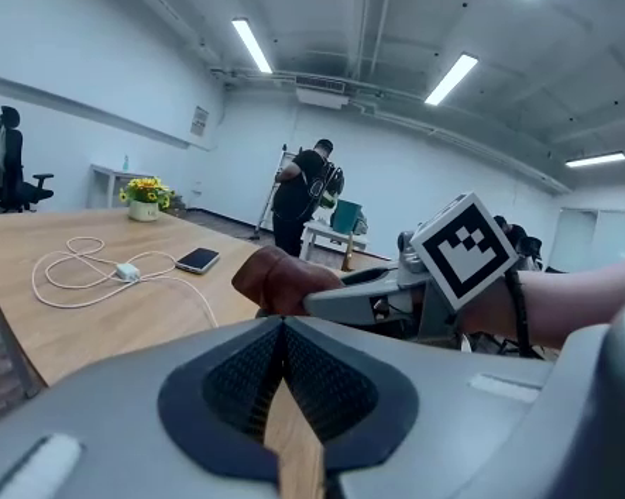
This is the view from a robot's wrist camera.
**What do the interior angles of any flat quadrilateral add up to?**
They add up to 360 degrees.

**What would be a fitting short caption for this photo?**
Gripper's view of a workroom table

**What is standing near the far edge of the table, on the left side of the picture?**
It is a pot of yellow flowers with green leaves.

**Camera-to-point seen at x=274, y=279 range? Measure in meters. A rough figure will do. Reply in plain English.**
It's about 0.23m away.

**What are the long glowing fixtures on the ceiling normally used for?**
Lighting the room

